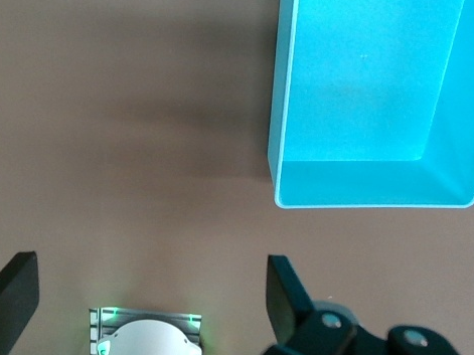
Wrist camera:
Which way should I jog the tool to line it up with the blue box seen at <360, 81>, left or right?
right

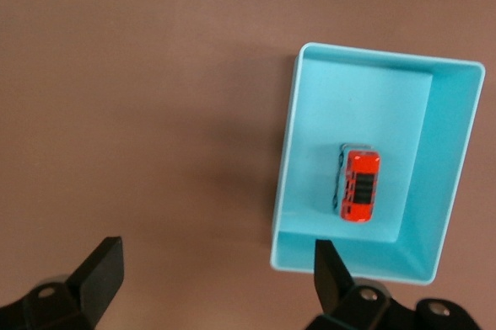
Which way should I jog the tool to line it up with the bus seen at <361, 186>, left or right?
right

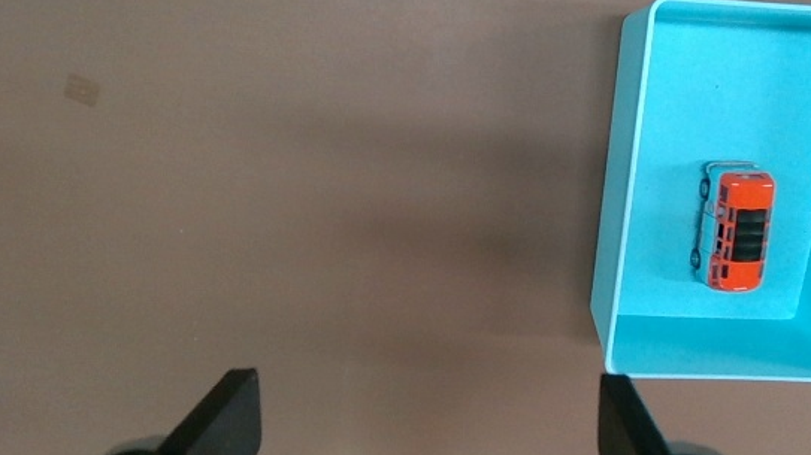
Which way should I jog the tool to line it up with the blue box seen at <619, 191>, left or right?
right

